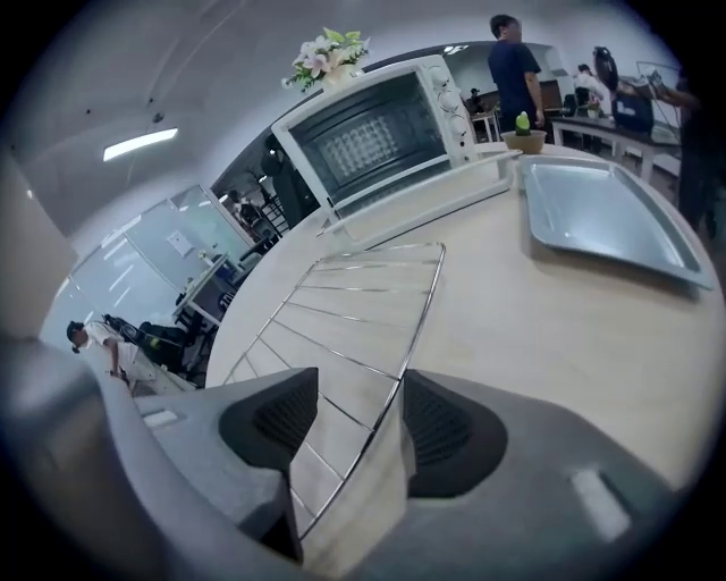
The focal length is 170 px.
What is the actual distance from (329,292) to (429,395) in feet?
0.560

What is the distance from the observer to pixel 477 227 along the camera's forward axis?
0.169 metres

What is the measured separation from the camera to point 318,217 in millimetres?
553

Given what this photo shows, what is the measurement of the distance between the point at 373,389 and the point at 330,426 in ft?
0.137

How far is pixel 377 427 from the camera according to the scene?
0.092m

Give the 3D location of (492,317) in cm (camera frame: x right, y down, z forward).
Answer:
(9.6, 2.2, 10.4)

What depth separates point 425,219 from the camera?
0.704ft

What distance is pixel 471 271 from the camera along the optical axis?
13.8cm

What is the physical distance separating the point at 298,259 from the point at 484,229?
33.1 cm

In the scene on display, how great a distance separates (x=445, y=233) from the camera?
18.9 cm

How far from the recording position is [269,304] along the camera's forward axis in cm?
27.5

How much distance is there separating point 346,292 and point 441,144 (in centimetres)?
43.5

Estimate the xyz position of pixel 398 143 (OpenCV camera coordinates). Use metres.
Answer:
(0.140, -0.504, 0.493)

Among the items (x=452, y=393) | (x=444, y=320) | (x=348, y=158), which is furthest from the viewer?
(x=348, y=158)

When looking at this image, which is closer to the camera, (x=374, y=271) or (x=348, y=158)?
(x=374, y=271)

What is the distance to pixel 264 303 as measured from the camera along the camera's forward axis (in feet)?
0.942
